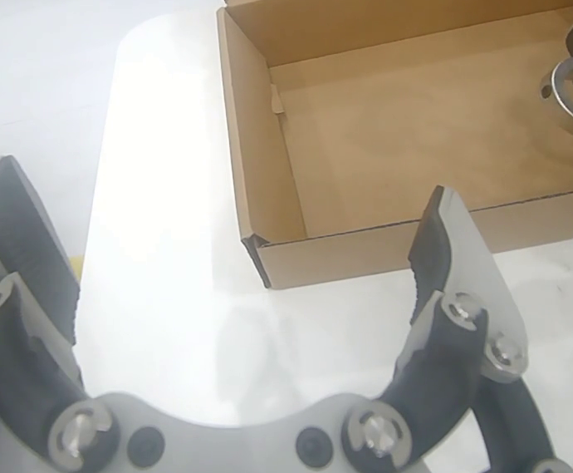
1. Which of the surface at (x=22, y=206) and the surface at (x=182, y=243) is at the greater distance from the camera?
The surface at (x=182, y=243).
2. Depth estimate for the surface at (x=153, y=327), please. I need it in centimetres.
25.5 cm.
3. Does the surface at (x=228, y=259) sit beyond the 60 cm mark from the camera? Reply YES or NO.
NO.
